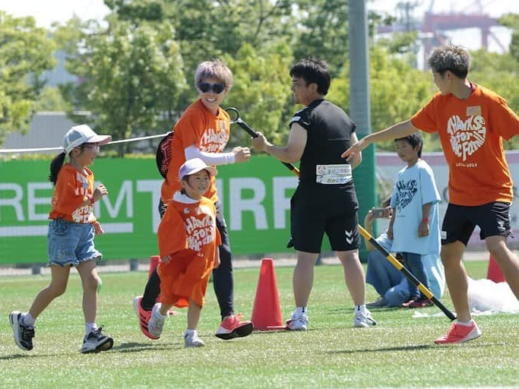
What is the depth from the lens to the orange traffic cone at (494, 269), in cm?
2614.1
